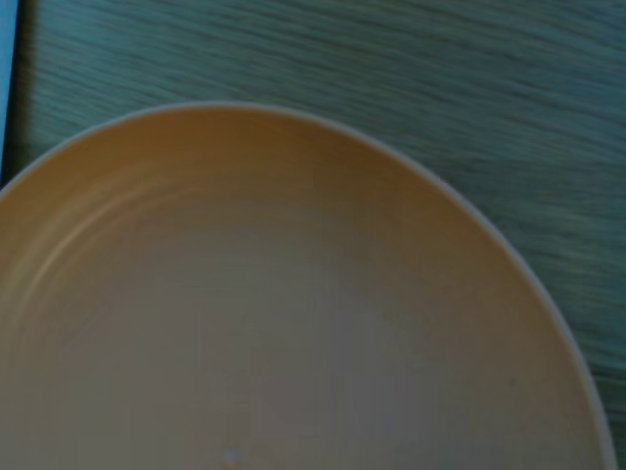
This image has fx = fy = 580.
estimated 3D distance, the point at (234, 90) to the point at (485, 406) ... 4.2 in
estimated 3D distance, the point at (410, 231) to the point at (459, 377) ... 1.5 in
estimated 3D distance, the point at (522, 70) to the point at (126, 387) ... 5.4 in
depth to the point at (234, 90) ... 6.6 in
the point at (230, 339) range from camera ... 6.3 in
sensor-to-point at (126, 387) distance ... 6.5 in
